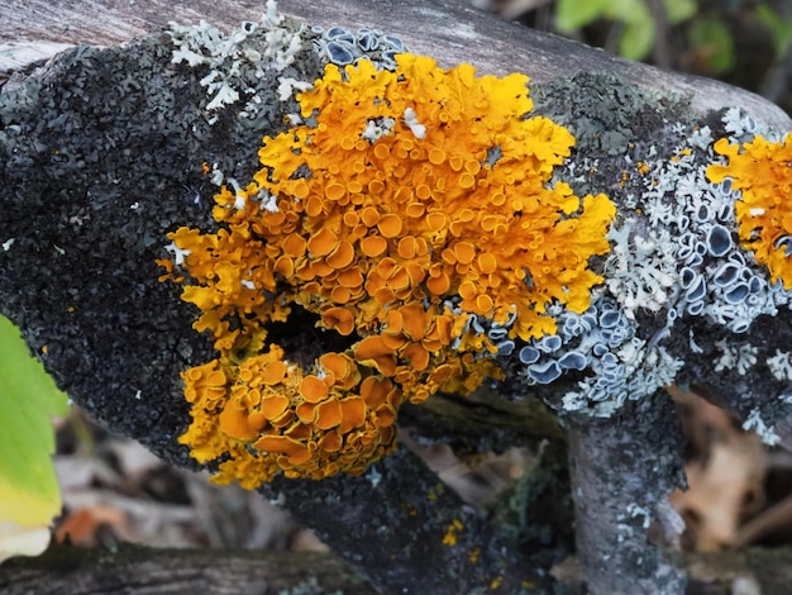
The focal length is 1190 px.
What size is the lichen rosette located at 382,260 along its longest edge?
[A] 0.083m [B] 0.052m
B
